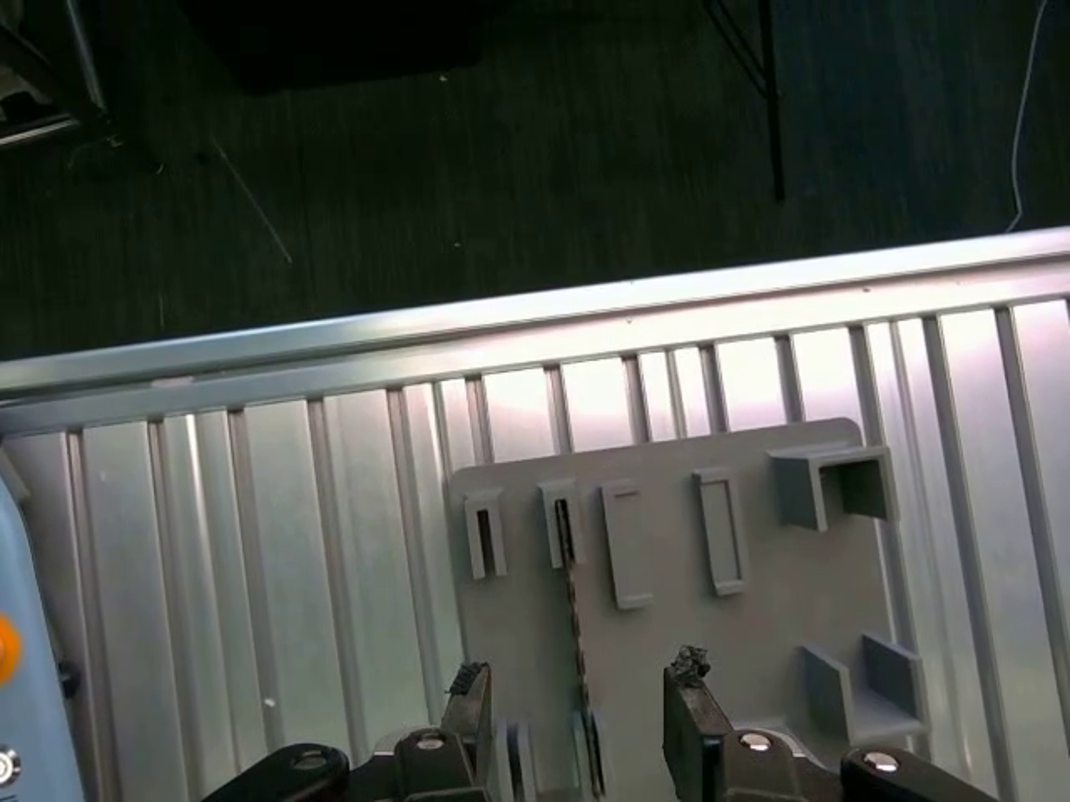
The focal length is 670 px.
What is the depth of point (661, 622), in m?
0.321
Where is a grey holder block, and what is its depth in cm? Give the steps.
Pixel: (875, 705)
Edge pixels: (804, 698), (922, 681)
Size in the image = sqrt((922 - 804)^2 + (698 - 681)^2) = 119 px
Physical size ≈ 5.3 cm
Distance = focal length * physical size / size in the image = 670 * 5.3 / 119 = 29.8 cm
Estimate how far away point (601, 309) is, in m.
0.336
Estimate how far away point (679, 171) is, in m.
1.202
